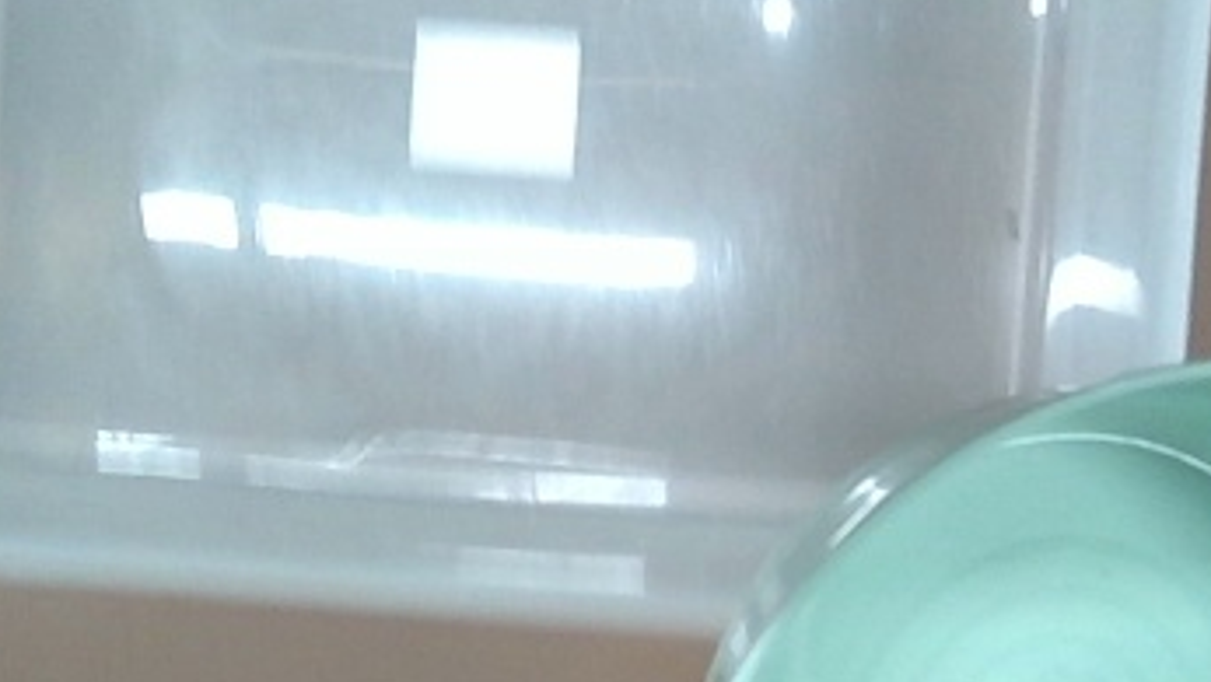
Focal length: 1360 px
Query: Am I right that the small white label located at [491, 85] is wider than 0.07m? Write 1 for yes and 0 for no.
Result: 0
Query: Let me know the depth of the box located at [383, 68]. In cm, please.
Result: 37.0cm.
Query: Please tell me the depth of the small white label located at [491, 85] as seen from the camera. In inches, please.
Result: 14.6in.
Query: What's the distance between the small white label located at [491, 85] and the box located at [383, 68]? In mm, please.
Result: 30mm.
